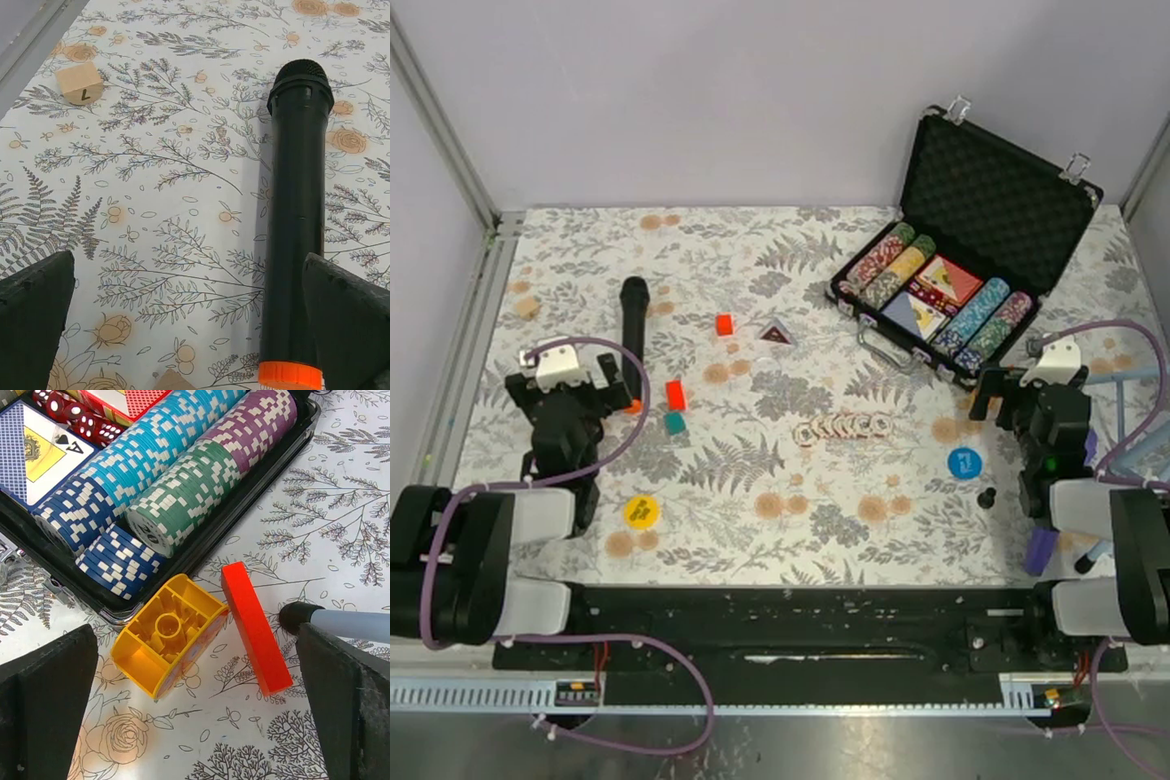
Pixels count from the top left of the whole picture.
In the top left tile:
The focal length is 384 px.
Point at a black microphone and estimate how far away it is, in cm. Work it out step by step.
Position in the image: (296, 218)
Opposite edges: (270, 210), (324, 214)
Apparent size = sqrt((324 - 270)^2 + (214 - 210)^2) = 54 px
Actual size ≈ 3.4 cm
Distance = focal length * actual size / apparent size = 384 * 3.4 / 54 = 24.2 cm
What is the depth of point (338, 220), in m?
0.272
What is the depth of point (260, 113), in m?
0.329
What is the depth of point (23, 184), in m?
0.282
